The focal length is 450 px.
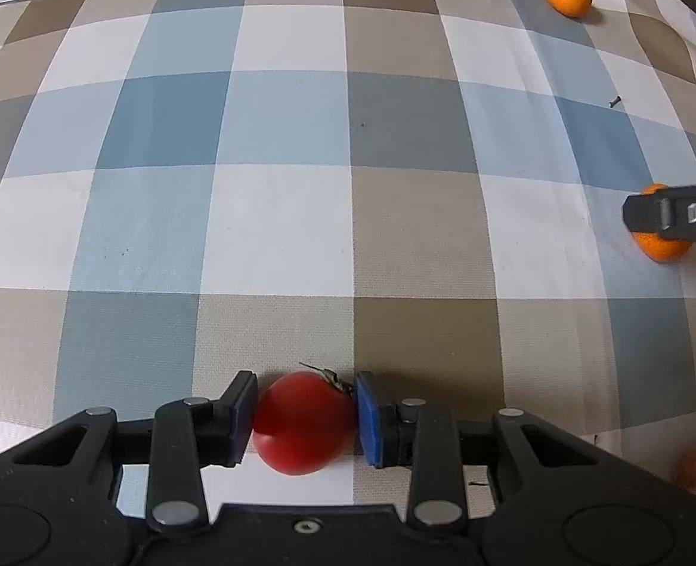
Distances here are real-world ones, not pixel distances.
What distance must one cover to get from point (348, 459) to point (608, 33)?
0.364 meters

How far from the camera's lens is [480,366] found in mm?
181

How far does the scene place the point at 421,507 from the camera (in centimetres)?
6.3

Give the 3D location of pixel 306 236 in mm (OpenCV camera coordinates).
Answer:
(-18, -20, 192)

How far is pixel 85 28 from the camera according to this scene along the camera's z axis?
22.9 centimetres

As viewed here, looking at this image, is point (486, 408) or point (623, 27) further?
point (623, 27)

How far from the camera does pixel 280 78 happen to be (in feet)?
0.726

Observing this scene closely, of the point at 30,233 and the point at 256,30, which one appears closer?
the point at 30,233

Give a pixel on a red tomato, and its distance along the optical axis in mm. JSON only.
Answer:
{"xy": [302, 425], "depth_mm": 134}

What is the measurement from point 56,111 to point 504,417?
267 mm

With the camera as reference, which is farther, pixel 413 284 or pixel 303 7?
pixel 303 7

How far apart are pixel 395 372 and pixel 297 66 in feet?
0.557

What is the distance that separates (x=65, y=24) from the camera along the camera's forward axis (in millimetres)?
231

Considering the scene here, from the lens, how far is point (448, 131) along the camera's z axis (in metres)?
0.219

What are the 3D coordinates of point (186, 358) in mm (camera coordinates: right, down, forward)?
(-65, 31, 170)

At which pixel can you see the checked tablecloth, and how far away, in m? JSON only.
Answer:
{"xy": [281, 222], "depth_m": 0.193}

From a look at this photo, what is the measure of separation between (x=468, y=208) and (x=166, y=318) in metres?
0.146

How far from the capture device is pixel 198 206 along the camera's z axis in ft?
0.630

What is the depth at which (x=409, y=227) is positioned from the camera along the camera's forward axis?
0.650 ft
